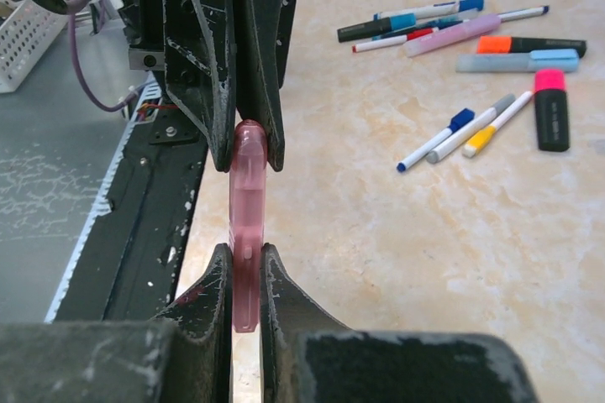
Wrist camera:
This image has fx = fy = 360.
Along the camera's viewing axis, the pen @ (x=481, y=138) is 35.5 centimetres out.
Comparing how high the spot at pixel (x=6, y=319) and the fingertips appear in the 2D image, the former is lower.
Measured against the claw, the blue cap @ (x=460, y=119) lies right.
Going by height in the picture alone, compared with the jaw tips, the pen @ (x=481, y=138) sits higher.
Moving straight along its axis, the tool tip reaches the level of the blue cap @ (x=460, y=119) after 22.6 centimetres.
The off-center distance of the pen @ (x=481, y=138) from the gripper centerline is 22.3 centimetres to the right.
